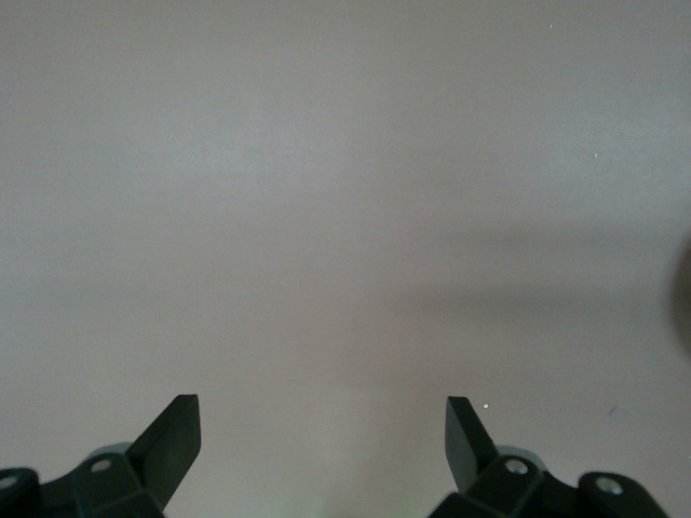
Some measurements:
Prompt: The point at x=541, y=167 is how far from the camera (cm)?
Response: 57.3 cm

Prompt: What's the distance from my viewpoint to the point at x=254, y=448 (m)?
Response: 0.682 m

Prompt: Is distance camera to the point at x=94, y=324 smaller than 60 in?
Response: yes

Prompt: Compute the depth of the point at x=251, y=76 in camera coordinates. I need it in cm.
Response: 58.0 cm

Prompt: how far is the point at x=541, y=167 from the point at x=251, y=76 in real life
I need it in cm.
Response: 42.2 cm

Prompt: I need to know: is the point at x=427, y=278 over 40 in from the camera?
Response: no

